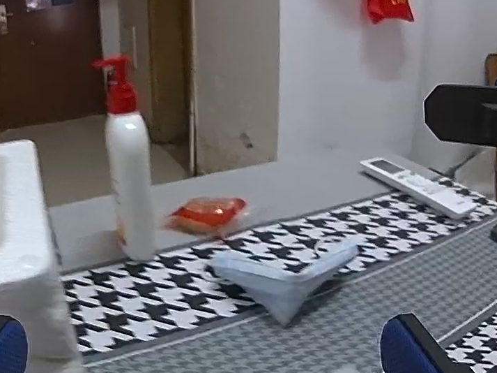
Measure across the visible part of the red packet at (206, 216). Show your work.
True span ≈ 7.9 cm
Opposite edges: (169, 216), (238, 216)
Span in the image = 238 - 169 = 69 px
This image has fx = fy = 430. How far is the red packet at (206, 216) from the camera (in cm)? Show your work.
Distance = focal length · true span / span in the image = 430 · 7.9 / 69 = 49.2 cm
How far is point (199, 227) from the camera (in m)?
0.47
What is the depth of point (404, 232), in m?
0.46
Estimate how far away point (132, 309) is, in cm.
36.5
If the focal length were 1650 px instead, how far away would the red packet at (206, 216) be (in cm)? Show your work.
Distance = focal length · true span / span in the image = 1650 · 7.9 / 69 = 188.9 cm
